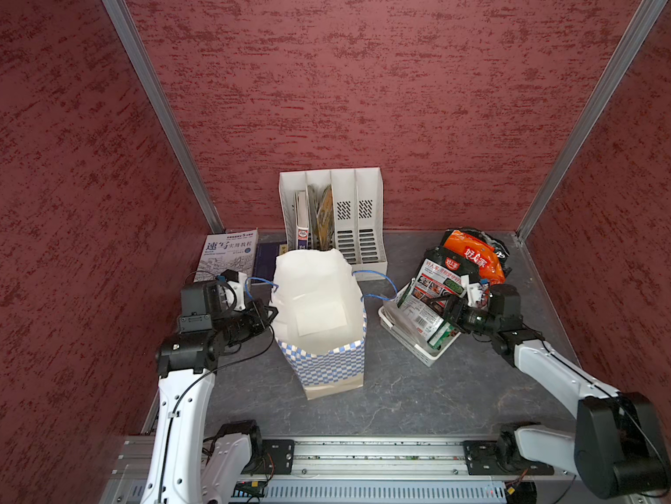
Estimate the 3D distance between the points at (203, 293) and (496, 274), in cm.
71.7
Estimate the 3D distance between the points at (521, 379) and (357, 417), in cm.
46.5
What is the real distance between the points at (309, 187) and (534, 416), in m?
0.923
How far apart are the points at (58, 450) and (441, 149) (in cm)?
116.2
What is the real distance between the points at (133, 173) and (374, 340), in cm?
77.7
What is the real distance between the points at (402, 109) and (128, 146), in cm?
71.5
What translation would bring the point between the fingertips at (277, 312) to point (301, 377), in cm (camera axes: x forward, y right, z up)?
0.2, 5.6, -15.0
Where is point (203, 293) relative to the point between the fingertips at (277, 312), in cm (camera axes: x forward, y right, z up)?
-19.4, -7.5, 6.2
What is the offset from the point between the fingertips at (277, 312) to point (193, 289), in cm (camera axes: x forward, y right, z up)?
-20.2, -8.8, 6.9
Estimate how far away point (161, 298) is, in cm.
90.8
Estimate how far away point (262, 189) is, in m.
1.116
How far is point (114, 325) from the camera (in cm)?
73.4
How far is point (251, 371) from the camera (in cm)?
89.3
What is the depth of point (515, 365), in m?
0.628
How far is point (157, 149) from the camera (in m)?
0.892
